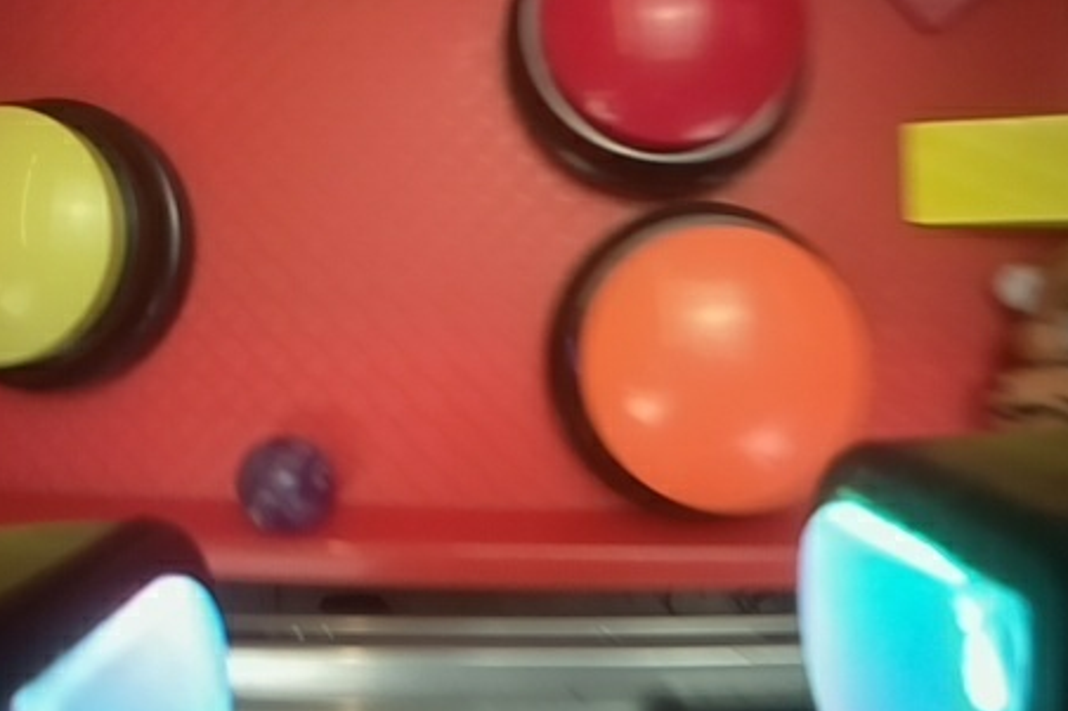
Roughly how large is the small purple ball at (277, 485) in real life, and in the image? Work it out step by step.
Actual span ≈ 2.7 cm
Edges: (237, 485), (334, 485)
Apparent span = 334 − 237 = 97 px
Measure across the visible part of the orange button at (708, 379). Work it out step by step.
Actual span ≈ 7.5 cm
Edges: (638, 480), (802, 246)
Apparent span = √((802 − 638)² + (480 − 246)²) = 286 px
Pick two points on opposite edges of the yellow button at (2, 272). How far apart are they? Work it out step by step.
Actual span ≈ 7.0 cm
Edges: (2, 107), (2, 367)
Apparent span = 367 − 107 = 260 px
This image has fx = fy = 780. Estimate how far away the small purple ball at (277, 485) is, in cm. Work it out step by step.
Depth = focal length × actual span ÷ apparent span = 780 × 2.7 ÷ 97 = 21.7 cm
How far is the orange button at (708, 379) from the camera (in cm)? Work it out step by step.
Depth = focal length × actual span ÷ apparent span = 780 × 7.5 ÷ 286 = 20.5 cm
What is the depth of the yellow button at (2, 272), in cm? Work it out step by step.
Depth = focal length × actual span ÷ apparent span = 780 × 7.0 ÷ 260 = 21.0 cm
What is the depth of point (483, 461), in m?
0.226
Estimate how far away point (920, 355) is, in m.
0.229
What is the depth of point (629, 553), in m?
0.210
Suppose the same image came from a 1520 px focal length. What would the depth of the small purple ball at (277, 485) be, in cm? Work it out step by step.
Depth = focal length × actual span ÷ apparent span = 1520 × 2.7 ÷ 97 = 42.3 cm
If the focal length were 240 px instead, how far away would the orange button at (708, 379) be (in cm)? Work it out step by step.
Depth = focal length × actual span ÷ apparent span = 240 × 7.5 ÷ 286 = 6.3 cm
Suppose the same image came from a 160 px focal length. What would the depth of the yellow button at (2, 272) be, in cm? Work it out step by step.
Depth = focal length × actual span ÷ apparent span = 160 × 7.0 ÷ 260 = 4.3 cm
